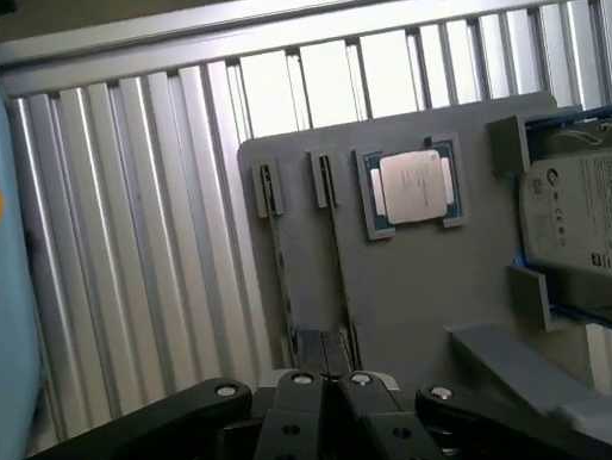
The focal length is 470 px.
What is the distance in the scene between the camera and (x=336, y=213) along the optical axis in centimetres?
30.5

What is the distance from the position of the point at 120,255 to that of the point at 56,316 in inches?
2.40

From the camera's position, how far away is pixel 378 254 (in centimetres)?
30.8

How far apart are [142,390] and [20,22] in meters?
1.176

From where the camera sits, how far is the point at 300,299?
0.309m

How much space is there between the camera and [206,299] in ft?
1.031

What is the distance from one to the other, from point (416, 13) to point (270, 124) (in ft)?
0.395

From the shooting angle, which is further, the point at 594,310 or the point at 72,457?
the point at 594,310

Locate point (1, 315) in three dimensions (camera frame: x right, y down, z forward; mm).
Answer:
(-181, 51, 268)

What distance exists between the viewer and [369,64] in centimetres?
30.8

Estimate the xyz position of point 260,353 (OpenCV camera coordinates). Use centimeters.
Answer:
(-3.1, 8.3, 31.7)

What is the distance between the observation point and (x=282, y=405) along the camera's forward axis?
9.8 centimetres

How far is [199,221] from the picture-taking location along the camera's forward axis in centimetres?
31.3

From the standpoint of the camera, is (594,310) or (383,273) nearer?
(594,310)

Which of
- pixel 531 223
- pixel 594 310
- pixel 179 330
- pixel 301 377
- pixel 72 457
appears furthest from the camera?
pixel 179 330

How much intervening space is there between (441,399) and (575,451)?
0.088 ft

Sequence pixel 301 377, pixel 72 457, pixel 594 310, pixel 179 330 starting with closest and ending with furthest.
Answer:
pixel 72 457 < pixel 301 377 < pixel 594 310 < pixel 179 330

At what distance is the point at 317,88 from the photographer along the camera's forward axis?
30.8 centimetres

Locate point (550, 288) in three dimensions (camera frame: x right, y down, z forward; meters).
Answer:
(0.145, 0.035, 0.286)

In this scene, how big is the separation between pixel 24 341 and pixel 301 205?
0.188 m

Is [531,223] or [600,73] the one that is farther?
[600,73]

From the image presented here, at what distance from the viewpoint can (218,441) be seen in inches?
3.93

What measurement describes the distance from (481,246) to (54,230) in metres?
0.285
